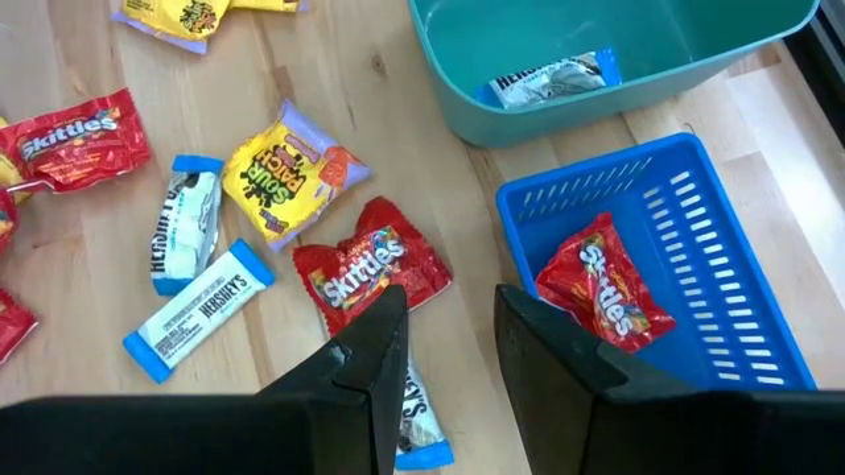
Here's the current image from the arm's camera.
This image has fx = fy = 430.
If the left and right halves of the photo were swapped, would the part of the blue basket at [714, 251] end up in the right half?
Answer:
no
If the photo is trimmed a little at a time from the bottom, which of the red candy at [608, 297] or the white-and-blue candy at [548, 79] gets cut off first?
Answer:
the red candy
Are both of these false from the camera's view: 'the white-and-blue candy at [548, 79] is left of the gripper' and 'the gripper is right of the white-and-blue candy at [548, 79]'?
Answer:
yes
